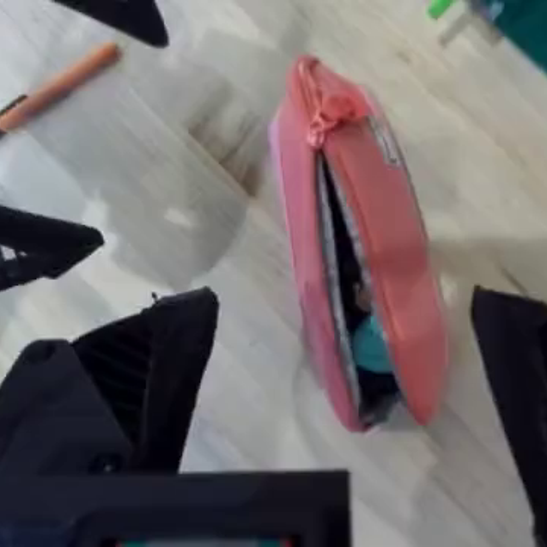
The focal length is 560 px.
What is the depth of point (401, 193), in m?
0.325
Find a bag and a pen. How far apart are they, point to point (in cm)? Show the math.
Bag: pixel (359, 242), depth ≈ 30.0 cm
Pen: pixel (28, 105), depth ≈ 42.4 cm
Gap in the image plane ≈ 27.2 cm
Depth gap = 42.4 − 30.0 = 12.4 cm
Distance = √(gap in the image plane² + depth gap²) = √(27.2² + 12.4²) = 29.9 cm
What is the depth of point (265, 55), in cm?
40.2
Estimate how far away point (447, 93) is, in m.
0.382
